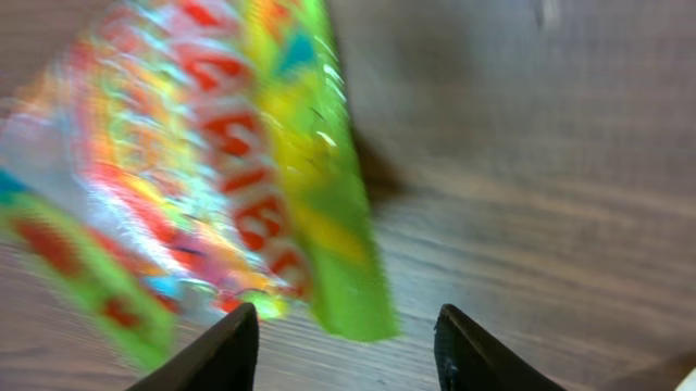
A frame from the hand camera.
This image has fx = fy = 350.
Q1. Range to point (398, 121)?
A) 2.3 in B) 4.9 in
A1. B) 4.9 in

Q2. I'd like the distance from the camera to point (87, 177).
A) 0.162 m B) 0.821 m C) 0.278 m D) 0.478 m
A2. A) 0.162 m

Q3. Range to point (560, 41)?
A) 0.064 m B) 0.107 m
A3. B) 0.107 m

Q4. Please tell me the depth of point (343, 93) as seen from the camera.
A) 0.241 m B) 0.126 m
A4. B) 0.126 m

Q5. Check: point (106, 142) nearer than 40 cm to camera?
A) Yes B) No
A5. A) Yes

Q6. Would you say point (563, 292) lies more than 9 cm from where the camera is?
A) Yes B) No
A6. A) Yes

